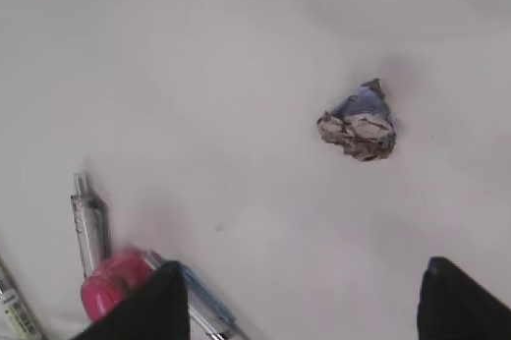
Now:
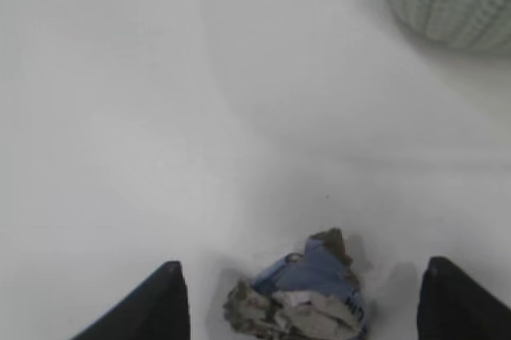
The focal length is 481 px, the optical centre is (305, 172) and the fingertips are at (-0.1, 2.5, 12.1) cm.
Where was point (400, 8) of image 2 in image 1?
out of view
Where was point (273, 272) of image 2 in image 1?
[342, 106]
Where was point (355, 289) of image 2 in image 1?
[387, 112]
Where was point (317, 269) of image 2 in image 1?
[366, 103]
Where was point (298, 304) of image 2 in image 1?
[358, 120]
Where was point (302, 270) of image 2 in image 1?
[358, 104]
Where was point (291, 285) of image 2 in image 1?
[353, 112]
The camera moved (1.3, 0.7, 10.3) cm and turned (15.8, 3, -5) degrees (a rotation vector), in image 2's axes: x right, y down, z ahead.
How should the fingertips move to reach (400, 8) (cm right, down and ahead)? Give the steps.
Match in image 1: out of view, so can't triangulate
Depth by eye ≈ 11.4 cm
Right of the camera = (x - centre x) · depth / focal length = (400 - 305) · 11.4 / 481 = 2.3 cm
Down from the camera = (y - centre y) · depth / focal length = (8 - 172) · 11.4 / 481 = -3.9 cm
Offset = (right, down, depth) - fingertips = (2.3, -3.9, 11.4) - (-0.1, 2.5, 12.1) = (2.4, -6.4, -0.7) cm
If I closed now, would that point be between the fingertips? no
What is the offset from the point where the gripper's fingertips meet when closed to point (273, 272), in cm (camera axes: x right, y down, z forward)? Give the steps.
Match in image 1: (342, 106)
Lens distortion: small
Without the rotation = (342, 106) rotated by (-15.8, -3, 5) degrees = (316, 242)
Parallax in x = 316 - 273 = 43 px
Pixels from centre = 316 - 305 = 11 px
Depth = (focal length · move right - pixels from centre · move ahead) / parallax = (481 · 1.3 - 11 · 10.3) / 43 = (625.3 - 113.3) / 43 = 512 / 43 = 11.9 cm
Right of the camera = (x - centre x) · depth / focal length = (273 - 305) · 11.9 / 481 = -0.8 cm
Down from the camera = (y - centre y) · depth / focal length = (272 - 172) · 11.9 / 481 = 2.5 cm
Offset = (right, down, depth) - fingertips = (-0.8, 2.5, 11.9) - (-0.1, 2.5, 12.1) = (-0.7, 0.0, -0.2) cm
If I closed now, would that point be between the fingertips? yes
